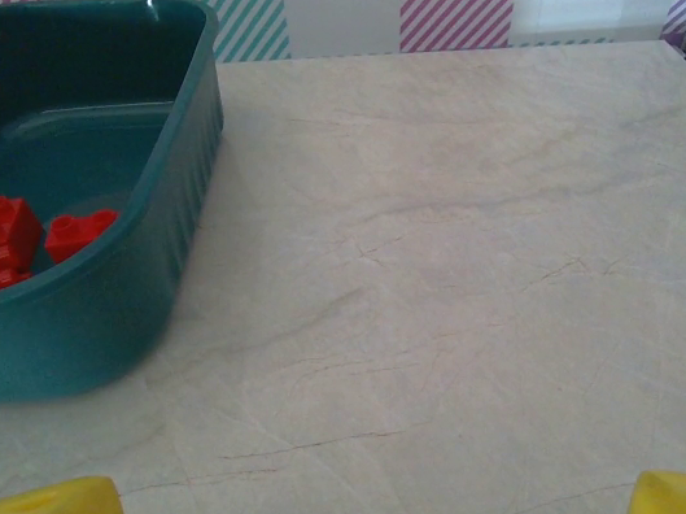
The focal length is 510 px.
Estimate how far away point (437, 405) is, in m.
0.185
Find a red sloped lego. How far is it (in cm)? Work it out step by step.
Position in the image: (70, 232)
Edge pixels: (46, 248), (107, 209)
Apparent span = sqrt((107 - 46)^2 + (248 - 209)^2) = 72 px
Real span: about 2.8 cm
Distance from the camera = focal length * real span / apparent span = 510 * 2.8 / 72 = 19.8 cm
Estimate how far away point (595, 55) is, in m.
0.375
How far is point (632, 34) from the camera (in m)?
0.411
